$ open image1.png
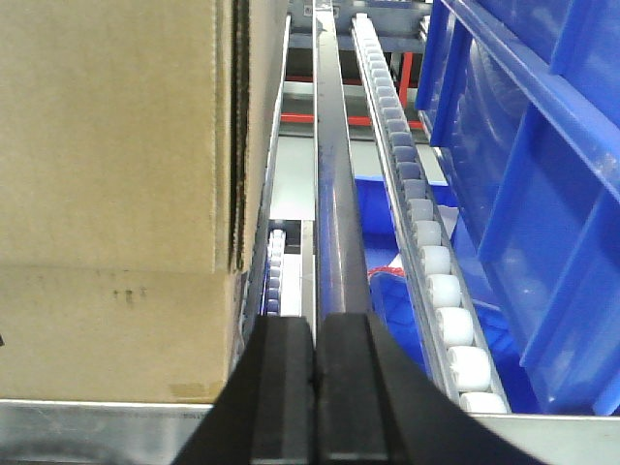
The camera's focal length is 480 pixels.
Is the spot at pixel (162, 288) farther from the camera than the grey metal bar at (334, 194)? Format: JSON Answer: {"estimate": false}
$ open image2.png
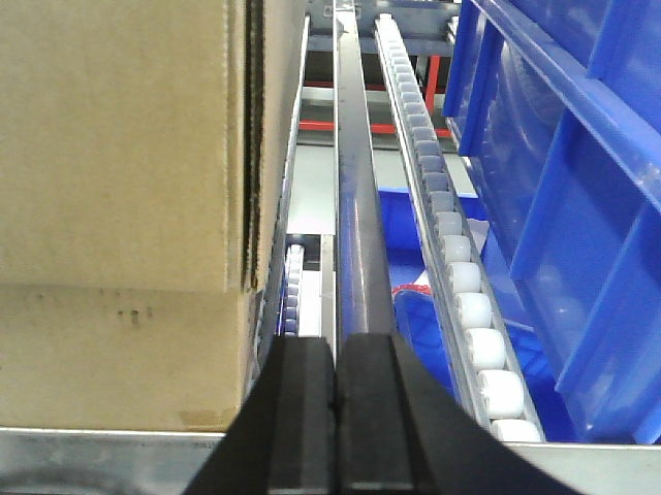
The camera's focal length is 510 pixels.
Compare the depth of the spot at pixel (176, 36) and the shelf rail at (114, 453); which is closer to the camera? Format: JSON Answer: {"estimate": "spot at pixel (176, 36)"}
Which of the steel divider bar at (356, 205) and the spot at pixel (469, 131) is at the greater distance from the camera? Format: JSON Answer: {"estimate": "spot at pixel (469, 131)"}
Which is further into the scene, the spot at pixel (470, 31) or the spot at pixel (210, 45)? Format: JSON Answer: {"estimate": "spot at pixel (470, 31)"}
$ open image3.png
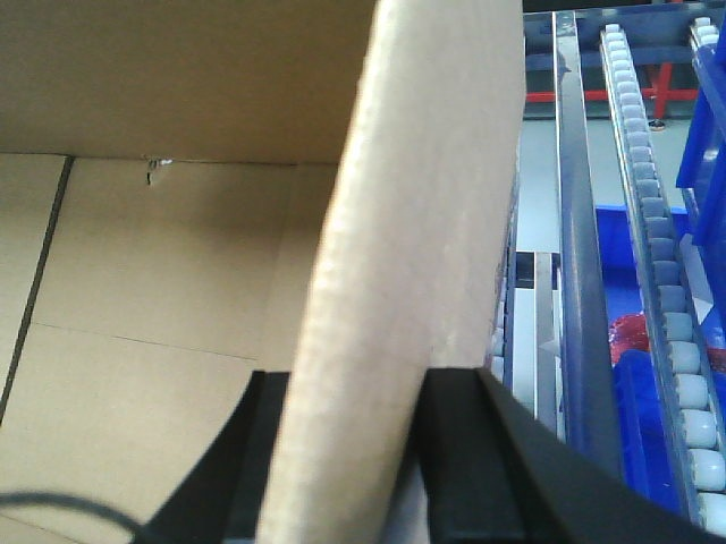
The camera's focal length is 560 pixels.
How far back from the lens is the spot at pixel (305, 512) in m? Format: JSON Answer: {"estimate_m": 0.069}
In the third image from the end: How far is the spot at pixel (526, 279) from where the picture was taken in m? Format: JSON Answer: {"estimate_m": 0.335}
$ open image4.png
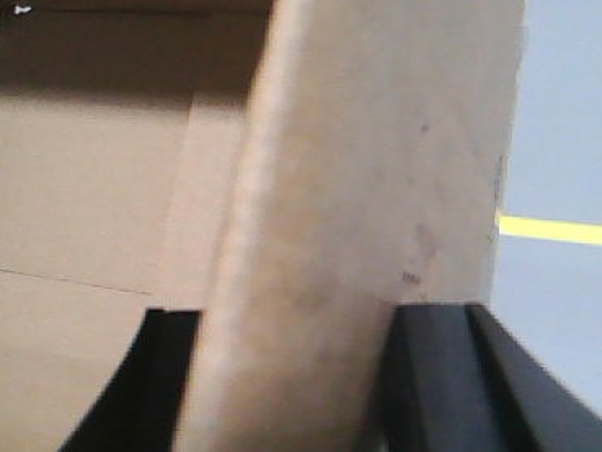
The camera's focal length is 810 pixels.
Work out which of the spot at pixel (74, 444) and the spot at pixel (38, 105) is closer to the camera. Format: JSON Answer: {"estimate": "spot at pixel (74, 444)"}
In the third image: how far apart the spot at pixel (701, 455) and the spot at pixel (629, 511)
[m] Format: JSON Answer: {"estimate_m": 0.467}
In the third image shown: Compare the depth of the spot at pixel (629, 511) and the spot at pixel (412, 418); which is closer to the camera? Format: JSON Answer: {"estimate": "spot at pixel (629, 511)"}
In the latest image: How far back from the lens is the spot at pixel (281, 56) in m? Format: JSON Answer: {"estimate_m": 0.082}
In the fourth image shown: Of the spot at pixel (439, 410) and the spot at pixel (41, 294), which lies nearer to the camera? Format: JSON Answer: {"estimate": "spot at pixel (439, 410)"}
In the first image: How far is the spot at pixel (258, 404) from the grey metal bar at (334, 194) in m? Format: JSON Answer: {"estimate_m": 0.373}
